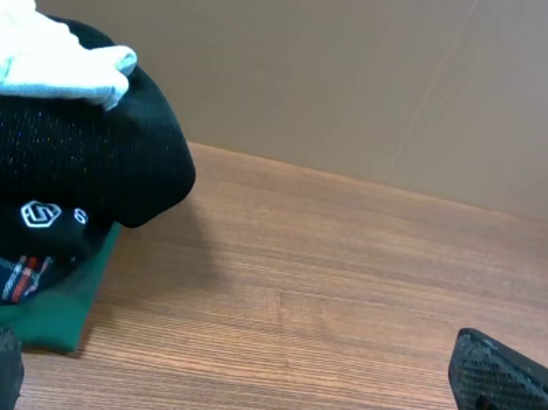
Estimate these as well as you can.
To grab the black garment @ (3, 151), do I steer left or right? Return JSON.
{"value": "left"}
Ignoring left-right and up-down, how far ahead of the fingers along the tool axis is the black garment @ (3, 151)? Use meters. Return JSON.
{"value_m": 0.166}
